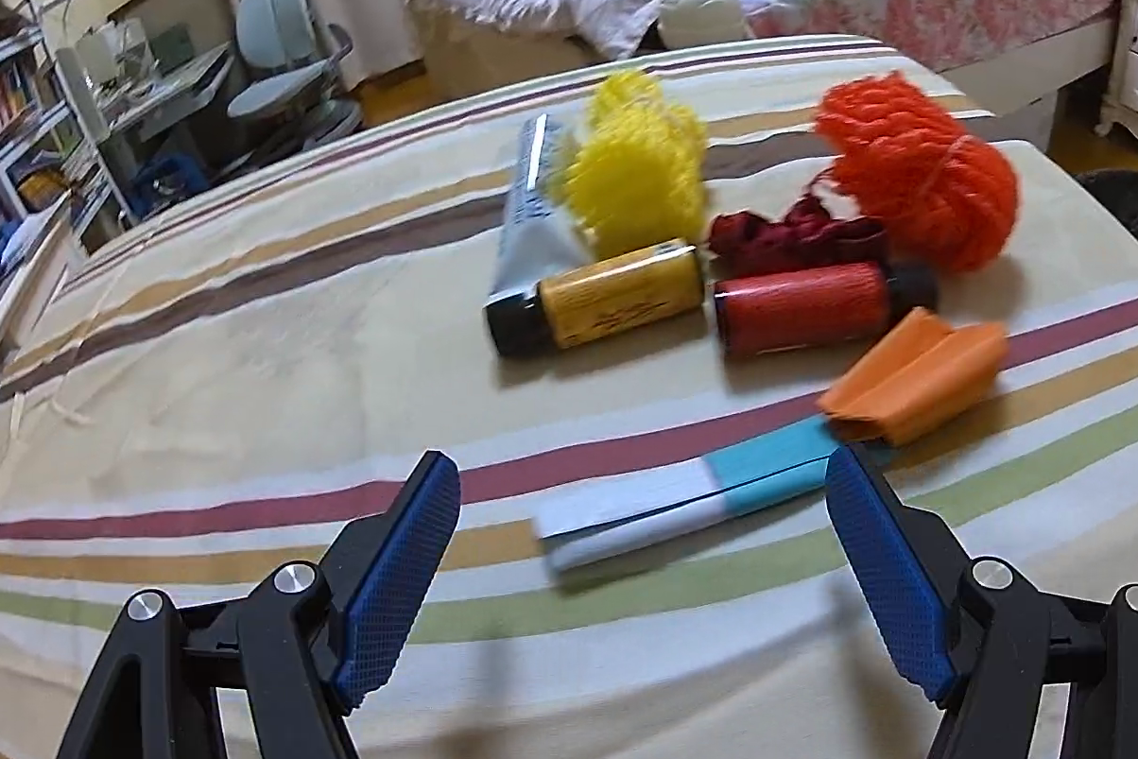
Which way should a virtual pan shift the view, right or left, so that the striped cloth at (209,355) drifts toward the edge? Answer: right
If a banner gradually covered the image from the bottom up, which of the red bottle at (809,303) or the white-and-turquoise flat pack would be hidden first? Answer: the white-and-turquoise flat pack
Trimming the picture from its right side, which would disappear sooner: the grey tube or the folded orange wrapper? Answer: the folded orange wrapper
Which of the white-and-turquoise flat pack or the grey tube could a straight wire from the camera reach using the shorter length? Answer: the white-and-turquoise flat pack
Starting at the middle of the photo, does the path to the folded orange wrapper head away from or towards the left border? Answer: away from
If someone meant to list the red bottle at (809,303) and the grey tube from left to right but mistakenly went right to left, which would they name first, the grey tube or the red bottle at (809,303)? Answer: the red bottle
